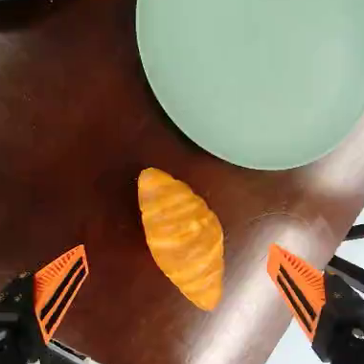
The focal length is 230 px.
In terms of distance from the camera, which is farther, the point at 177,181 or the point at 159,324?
the point at 159,324

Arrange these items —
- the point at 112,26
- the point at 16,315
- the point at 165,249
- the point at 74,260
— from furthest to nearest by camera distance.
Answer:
1. the point at 112,26
2. the point at 165,249
3. the point at 74,260
4. the point at 16,315

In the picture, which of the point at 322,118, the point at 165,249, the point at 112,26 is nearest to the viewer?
the point at 165,249

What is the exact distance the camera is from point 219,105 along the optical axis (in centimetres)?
23.1

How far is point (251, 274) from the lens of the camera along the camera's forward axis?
24.1 cm

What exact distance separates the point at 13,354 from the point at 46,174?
150mm

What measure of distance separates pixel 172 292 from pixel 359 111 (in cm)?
27.2

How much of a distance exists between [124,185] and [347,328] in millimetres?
187

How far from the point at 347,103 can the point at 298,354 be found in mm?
1344

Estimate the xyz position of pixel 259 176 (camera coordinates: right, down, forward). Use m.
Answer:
(0.081, -0.005, 0.244)

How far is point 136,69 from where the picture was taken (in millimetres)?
221

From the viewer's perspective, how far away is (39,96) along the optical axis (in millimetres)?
205

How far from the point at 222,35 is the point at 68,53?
5.76 inches

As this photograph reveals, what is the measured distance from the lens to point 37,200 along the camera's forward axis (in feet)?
0.667

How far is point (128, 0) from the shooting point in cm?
22.0

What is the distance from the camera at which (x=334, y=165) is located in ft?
0.853

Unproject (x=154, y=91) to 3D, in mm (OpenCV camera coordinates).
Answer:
(-24, -79, 206)

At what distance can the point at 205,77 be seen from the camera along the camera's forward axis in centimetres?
22.8

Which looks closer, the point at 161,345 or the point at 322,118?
the point at 161,345

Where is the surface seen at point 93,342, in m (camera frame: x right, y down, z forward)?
(-0.086, 0.156, 0.211)

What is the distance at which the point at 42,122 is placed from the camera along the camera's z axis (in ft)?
0.672

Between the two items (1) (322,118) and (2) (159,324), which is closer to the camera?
(2) (159,324)
